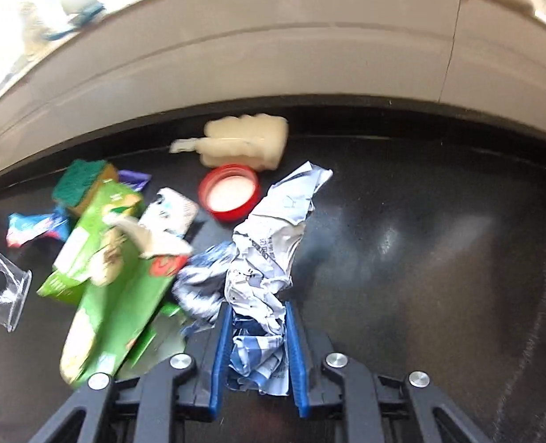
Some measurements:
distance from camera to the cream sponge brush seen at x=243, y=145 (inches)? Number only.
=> 9.0
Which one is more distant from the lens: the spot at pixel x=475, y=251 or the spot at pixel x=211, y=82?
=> spot at pixel x=211, y=82
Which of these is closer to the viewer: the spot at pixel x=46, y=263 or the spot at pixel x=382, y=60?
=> spot at pixel x=382, y=60
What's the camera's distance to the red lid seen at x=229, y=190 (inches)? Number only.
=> 9.3
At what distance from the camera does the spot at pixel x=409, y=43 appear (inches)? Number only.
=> 6.8
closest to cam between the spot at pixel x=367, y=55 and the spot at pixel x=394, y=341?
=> spot at pixel x=394, y=341
